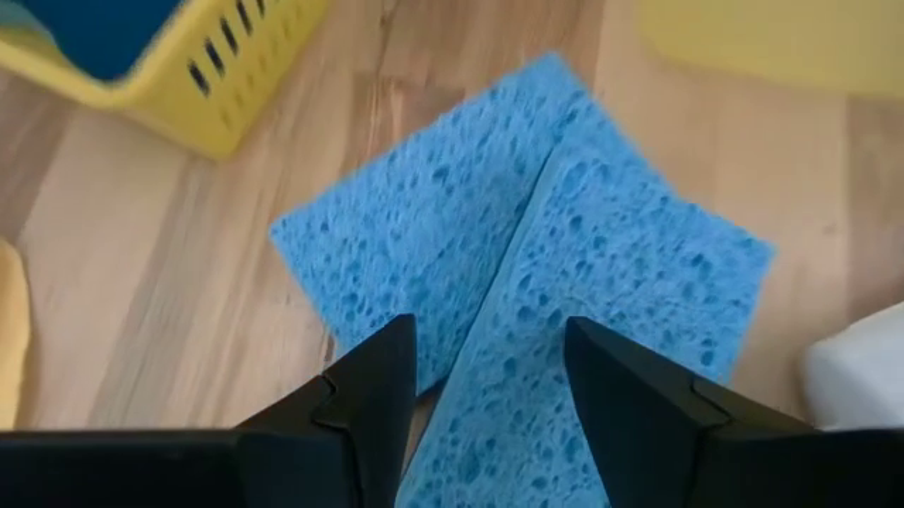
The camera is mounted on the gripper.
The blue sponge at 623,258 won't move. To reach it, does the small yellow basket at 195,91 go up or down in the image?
Down
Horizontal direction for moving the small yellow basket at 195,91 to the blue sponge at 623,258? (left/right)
Right
